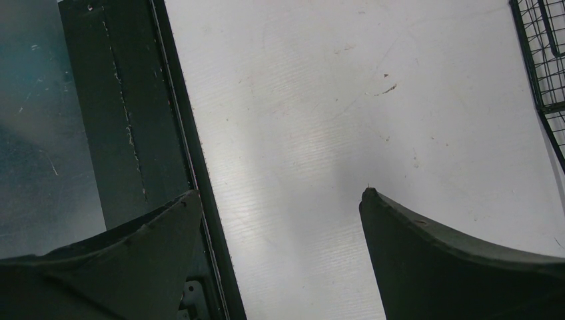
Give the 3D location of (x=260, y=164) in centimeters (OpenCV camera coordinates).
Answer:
(-2.7, 0.2, 34.4)

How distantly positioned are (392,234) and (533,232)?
11.63 inches

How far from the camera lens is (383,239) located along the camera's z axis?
116 millimetres

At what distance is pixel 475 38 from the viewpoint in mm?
308

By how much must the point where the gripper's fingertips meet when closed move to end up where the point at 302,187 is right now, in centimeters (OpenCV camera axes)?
(2.4, 1.1, 18.6)

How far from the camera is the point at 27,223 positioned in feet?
1.318

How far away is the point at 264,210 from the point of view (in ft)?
1.124

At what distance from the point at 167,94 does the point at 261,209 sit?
0.190m

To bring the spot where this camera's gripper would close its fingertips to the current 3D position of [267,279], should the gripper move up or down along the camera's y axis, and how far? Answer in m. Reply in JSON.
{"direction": "down", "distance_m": 0.121}

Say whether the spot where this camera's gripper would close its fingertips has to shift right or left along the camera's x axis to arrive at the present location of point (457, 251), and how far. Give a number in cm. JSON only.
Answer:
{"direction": "right", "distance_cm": 4.4}

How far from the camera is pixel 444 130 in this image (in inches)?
12.28

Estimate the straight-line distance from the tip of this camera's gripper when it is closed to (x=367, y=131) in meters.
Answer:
0.207

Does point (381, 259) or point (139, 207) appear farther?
point (139, 207)

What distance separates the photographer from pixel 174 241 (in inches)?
4.35

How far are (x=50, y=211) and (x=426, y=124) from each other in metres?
0.501

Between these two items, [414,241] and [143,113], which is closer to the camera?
[414,241]

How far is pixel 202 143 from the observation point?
14.01 inches

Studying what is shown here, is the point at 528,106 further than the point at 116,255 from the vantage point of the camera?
Yes

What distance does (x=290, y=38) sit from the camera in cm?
34.0

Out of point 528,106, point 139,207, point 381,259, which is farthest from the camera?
point 139,207

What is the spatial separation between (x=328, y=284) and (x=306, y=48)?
0.903ft

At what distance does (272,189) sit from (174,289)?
0.763 feet

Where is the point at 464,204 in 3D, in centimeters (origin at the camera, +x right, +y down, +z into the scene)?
(19.5, 4.5, 30.8)

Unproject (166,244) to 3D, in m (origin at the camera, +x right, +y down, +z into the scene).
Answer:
(-0.042, 0.029, 0.103)

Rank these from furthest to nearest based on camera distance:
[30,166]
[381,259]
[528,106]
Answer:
[30,166] > [528,106] > [381,259]

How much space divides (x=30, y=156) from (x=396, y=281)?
50.1 cm

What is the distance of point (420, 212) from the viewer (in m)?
0.315
